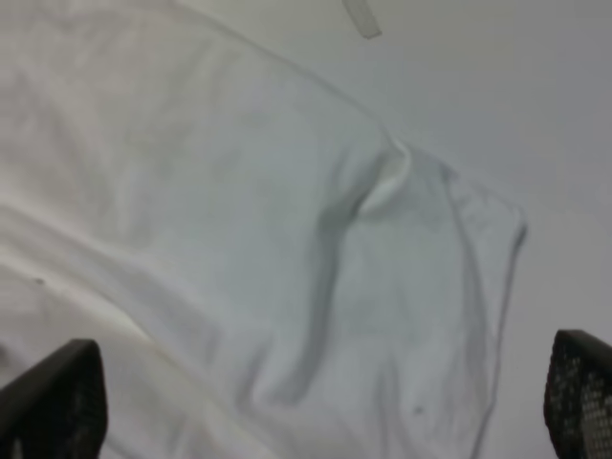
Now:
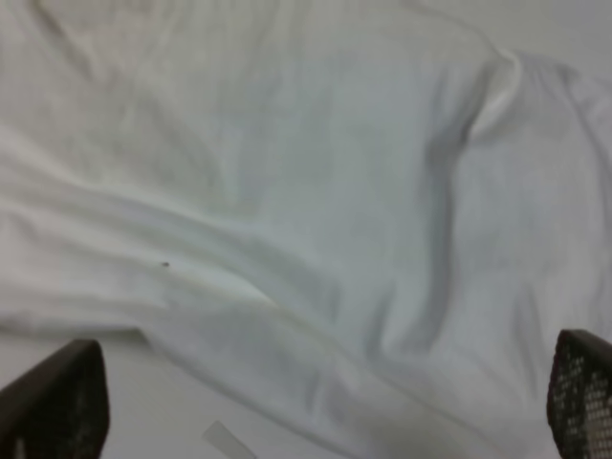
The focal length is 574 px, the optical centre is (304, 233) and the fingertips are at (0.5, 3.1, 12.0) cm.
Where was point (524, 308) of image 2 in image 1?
[386, 376]
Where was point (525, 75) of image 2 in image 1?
[413, 166]
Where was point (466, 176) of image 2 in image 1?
[351, 247]
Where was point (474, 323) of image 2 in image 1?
[340, 384]
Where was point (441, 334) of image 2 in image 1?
[309, 390]
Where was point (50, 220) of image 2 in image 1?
out of view
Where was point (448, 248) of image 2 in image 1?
[326, 310]
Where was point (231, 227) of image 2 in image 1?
[117, 254]
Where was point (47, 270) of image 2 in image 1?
out of view
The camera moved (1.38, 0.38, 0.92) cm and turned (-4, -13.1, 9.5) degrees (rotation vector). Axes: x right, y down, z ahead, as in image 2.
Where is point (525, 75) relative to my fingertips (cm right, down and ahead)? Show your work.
In image 1: (413, 166)
Lens distortion: small, but the point shifts too little to triangulate reliably
Depth by eye ≈ 28.0 cm
Right of the camera = (x - centre x) * depth / focal length = (525 - 304) * 28.0 / 574 = 10.8 cm
Down from the camera = (y - centre y) * depth / focal length = (75 - 233) * 28.0 / 574 = -7.7 cm
From the fingertips = (right, down, depth) - fingertips = (10.8, -7.7, 28.0) - (0.5, 3.1, 12.0) = (10.3, -10.8, 16.0) cm
Between the fingers? no
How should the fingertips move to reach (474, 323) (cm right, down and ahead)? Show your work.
In image 1: (340, 384)
Lens distortion: small
Without the rotation = (340, 384) rotated by (4, 13.1, -9.5) degrees = (496, 328)
Disparity in x = 496 - 474 = 22 px
Pixels from centre = 496 - 304 = 192 px
Depth = (focal length * move right - pixels from centre * move ahead) / disparity = (574 * 1.38 - 192 * 0.92) / 22 = (792.12 - 176.64) / 22 = 615.48 / 22 = 28.0 cm
Right of the camera = (x - centre x) * depth / focal length = (474 - 304) * 28.0 / 574 = 8.3 cm
Down from the camera = (y - centre y) * depth / focal length = (323 - 233) * 28.0 / 574 = 4.4 cm
From the fingertips = (right, down, depth) - fingertips = (8.3, 4.4, 28.0) - (0.5, 3.1, 12.0) = (7.8, 1.3, 16.0) cm
Between the fingers? no
